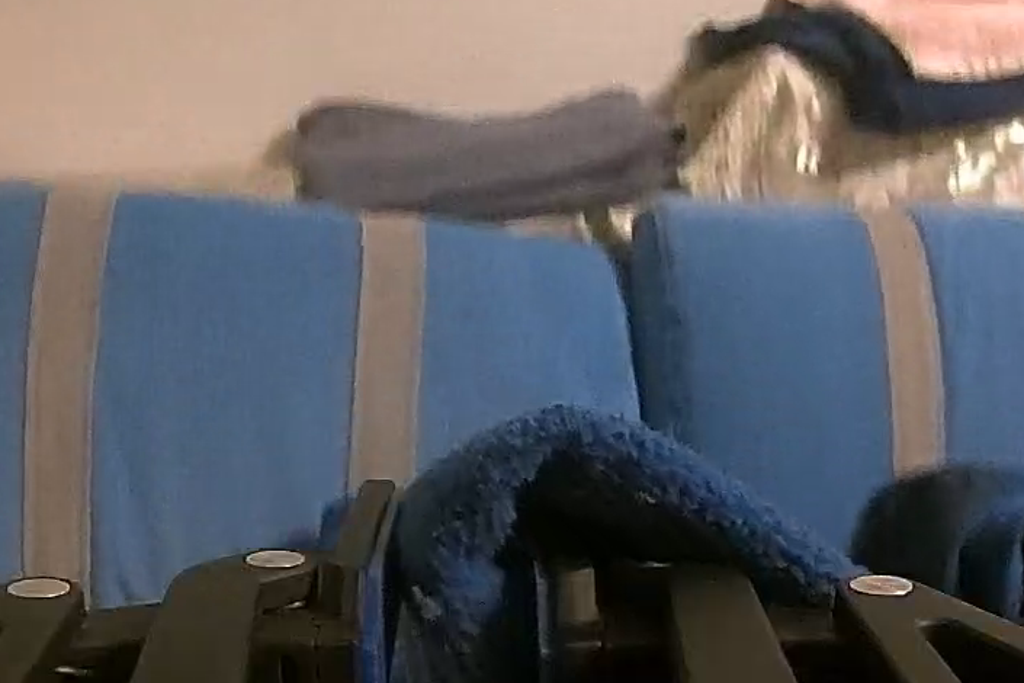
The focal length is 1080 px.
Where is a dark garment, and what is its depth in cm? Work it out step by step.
Position in the image: (583, 154)
Opposite edges: (297, 166), (677, 149)
Span in pixels = √((677 − 297)² + (166 − 149)²) = 380 px
Real span ≈ 30.0 cm
Distance from the camera = focal length × real span / span in pixels = 1080 × 30.0 / 380 = 85.3 cm
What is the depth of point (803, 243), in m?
0.743
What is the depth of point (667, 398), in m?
0.715
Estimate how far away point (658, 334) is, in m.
0.728
